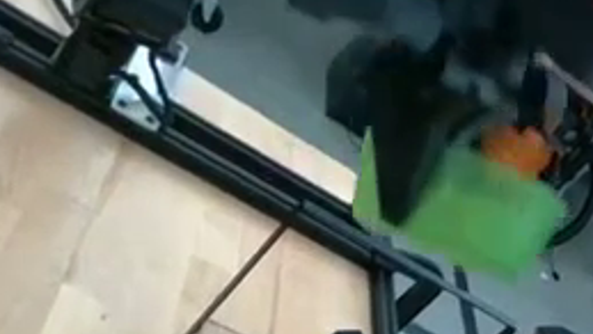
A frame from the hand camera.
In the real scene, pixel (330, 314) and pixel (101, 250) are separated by 0.236 metres, point to point.
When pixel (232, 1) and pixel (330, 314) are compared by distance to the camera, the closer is pixel (330, 314).
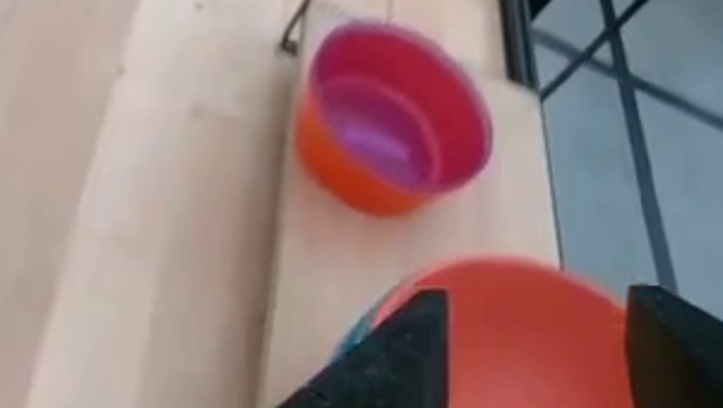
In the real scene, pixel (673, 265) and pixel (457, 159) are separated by 1.733 metres, point to point.
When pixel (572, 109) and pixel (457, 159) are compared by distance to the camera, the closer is pixel (457, 159).
